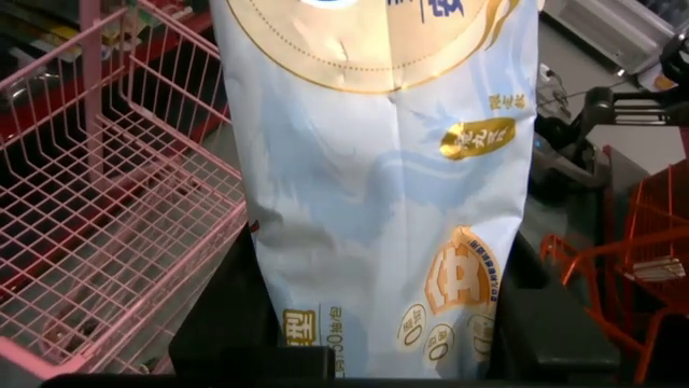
From this vantage point, how far off is pixel (670, 246)?
0.91 meters.

What's the depth to pixel (685, 227)?
0.87 meters.

depth of pixel (580, 44)
2.41 meters.

Which has more distance from the camera: pixel (645, 68) or pixel (570, 193)?
Pixel (645, 68).

Pixel (550, 230) vs pixel (586, 17), which is nearer the lens?
Pixel (550, 230).

Distance, pixel (580, 44) to pixel (570, 193)?
1.51 meters.

